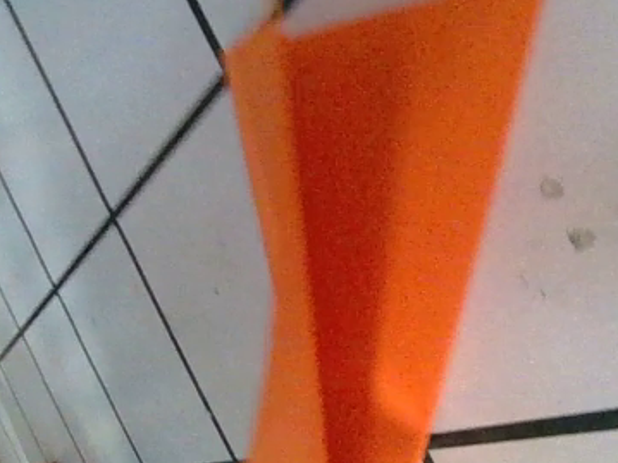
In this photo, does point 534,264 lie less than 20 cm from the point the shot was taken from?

Yes

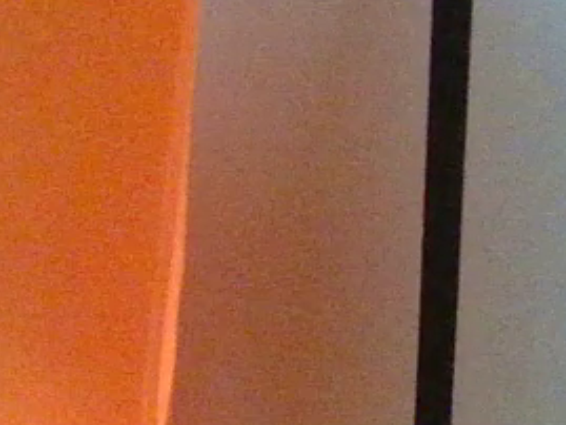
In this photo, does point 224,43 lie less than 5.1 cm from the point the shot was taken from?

No

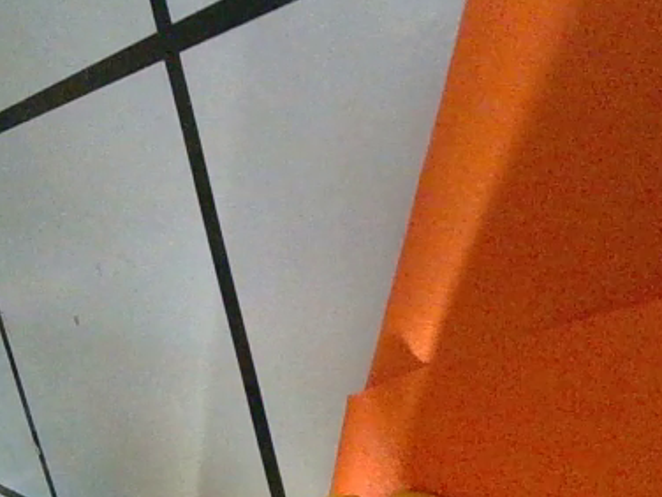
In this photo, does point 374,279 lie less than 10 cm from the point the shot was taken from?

Yes

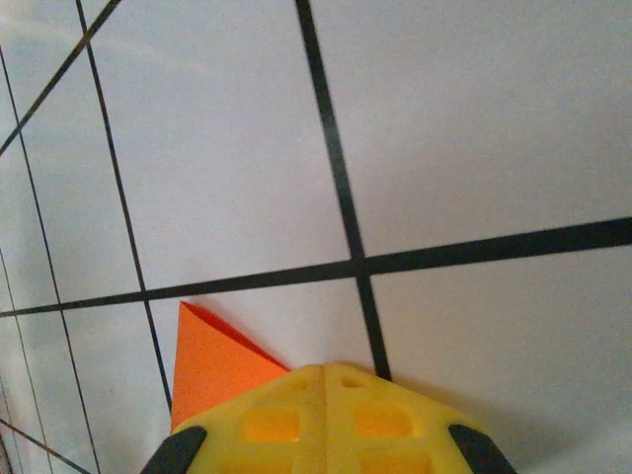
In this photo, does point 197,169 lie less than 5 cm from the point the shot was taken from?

No

